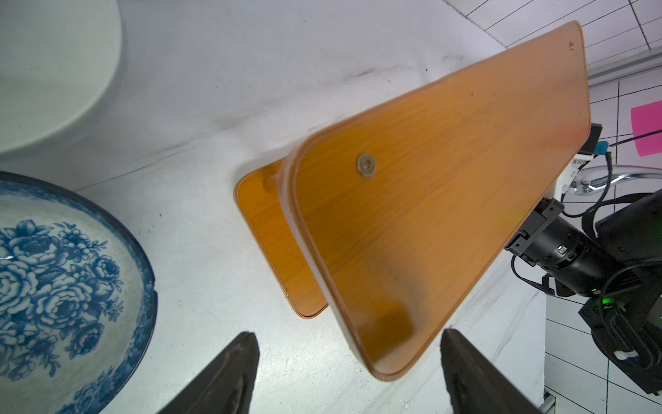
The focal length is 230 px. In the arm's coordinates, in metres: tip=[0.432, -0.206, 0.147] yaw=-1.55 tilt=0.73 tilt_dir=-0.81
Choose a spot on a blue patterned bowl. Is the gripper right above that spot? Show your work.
Blue patterned bowl: at (77, 276)
Where the gripper would land: (342, 339)
Offset right in the picture ≈ -0.109 m
Offset up in the picture ≈ 0.012 m
Picture right, in the arm's axes = (cos(yaw), sin(yaw)) = (cos(-1.55), sin(-1.55)) = (0.021, -1.000)
Picture up, in the arm's axes = (-sin(yaw), cos(yaw)) = (1.000, 0.021)
Move = offset right · picture right + offset up · picture up = -0.109 · (0.021, -1.000) + 0.012 · (1.000, 0.021) = (0.010, 0.109) m
Target = tip + move = (0.432, -0.206) + (0.010, 0.109) = (0.442, -0.097) m
Length of the move = √(0.010² + 0.109²) = 0.109 m
Lined up (within 0.02 m)? 0.109 ≥ 0.02, so no
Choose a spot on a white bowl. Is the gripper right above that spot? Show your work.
White bowl: at (67, 89)
Where the gripper would land: (342, 339)
Offset right in the picture ≈ -0.114 m
Offset up in the picture ≈ 0.117 m
Picture right, in the arm's axes = (cos(yaw), sin(yaw)) = (cos(-1.55), sin(-1.55)) = (0.021, -1.000)
Picture up, in the arm's axes = (-sin(yaw), cos(yaw)) = (1.000, 0.021)
Move = offset right · picture right + offset up · picture up = -0.114 · (0.021, -1.000) + 0.117 · (1.000, 0.021) = (0.115, 0.116) m
Target = tip + move = (0.432, -0.206) + (0.115, 0.116) = (0.547, -0.090) m
Length of the move = √(0.115² + 0.116²) = 0.163 m
Lined up (within 0.02 m)? 0.163 ≥ 0.02, so no
